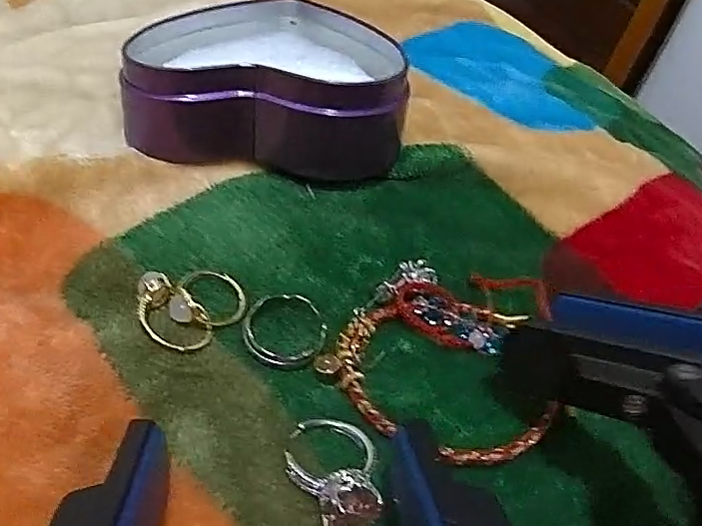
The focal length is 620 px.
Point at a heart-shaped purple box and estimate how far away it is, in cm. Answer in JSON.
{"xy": [282, 83], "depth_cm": 18.8}
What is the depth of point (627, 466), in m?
0.145
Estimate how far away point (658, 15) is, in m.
0.961
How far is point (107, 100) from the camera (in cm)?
23.2
